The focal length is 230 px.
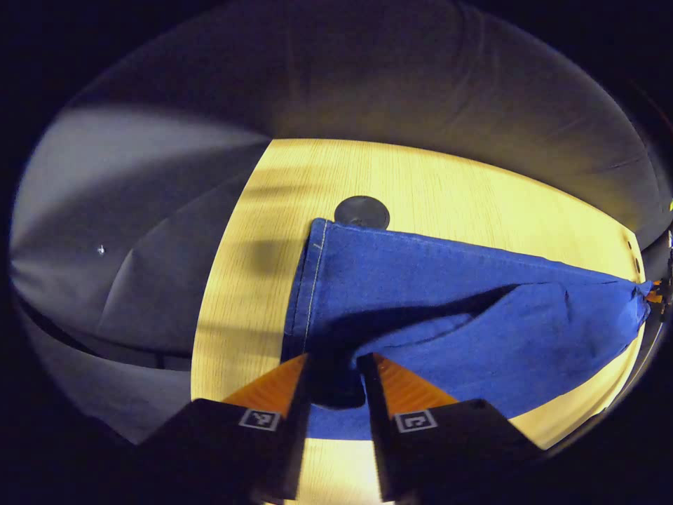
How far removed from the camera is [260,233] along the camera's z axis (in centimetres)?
23.3

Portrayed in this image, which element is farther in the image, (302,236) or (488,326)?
(302,236)

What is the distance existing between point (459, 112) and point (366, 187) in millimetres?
152

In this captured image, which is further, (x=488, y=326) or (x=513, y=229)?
(x=513, y=229)

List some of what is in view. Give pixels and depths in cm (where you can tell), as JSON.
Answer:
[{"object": "round dark cable port", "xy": [362, 210]}, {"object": "wooden table", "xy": [457, 175], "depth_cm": 26.2}, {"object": "blue jeans", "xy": [429, 294], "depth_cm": 18.9}]

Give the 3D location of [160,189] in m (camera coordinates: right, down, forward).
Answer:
(-0.261, -0.106, 0.243)

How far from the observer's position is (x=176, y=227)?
0.312m

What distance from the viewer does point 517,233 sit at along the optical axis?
226 millimetres

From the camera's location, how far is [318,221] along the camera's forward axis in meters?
0.222

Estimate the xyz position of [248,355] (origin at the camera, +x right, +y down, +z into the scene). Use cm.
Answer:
(-8.3, 10.8, 17.8)

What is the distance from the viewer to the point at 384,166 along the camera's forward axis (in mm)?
267

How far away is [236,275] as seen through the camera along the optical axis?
0.213 m

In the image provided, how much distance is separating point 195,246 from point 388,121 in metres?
0.354

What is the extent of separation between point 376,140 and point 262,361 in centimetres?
33.0

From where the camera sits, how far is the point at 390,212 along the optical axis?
239mm

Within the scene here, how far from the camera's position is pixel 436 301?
18.6cm

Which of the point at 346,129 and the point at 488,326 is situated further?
the point at 346,129

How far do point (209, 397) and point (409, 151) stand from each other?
16.83 inches
